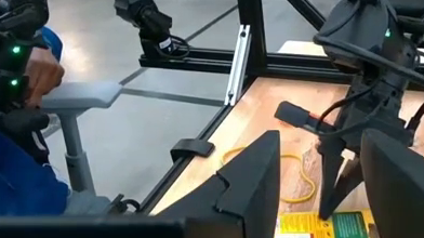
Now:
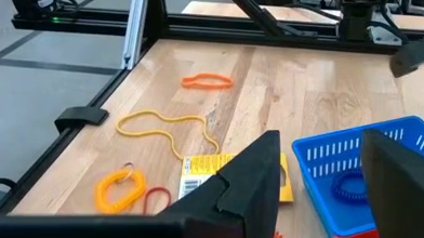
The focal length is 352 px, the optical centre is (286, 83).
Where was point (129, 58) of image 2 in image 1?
[232, 95]
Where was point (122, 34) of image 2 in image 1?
[227, 72]
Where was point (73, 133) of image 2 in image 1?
[184, 163]
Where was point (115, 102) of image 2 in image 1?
[220, 136]
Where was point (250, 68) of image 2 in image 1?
hidden
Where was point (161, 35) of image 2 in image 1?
[261, 73]
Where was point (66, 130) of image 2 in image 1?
[179, 159]
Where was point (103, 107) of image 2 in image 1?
[210, 140]
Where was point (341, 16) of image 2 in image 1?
out of view
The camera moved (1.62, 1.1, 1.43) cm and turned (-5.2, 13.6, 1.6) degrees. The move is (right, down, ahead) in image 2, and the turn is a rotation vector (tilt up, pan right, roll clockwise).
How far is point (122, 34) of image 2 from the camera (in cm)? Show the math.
In image 1: (227, 72)
Lens distortion: small
Corrected for the turn = (227, 72) rotated by (5.2, -13.6, -1.6) degrees = (134, 41)
Parallax in x = 134 - 122 = 12 px
Pixels from centre = 134 - 286 = -152 px
Depth = (focal length * move right - pixels from centre * move ahead) / parallax = (352 * 1.62 - (-152) * 1.43) / 12 = (570.24 - (-217.36)) / 12 = 787.6 / 12 = 65.6 cm
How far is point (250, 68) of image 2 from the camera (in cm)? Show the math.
In image 1: hidden, so can't triangulate
Depth by eye ≈ 57.3 cm
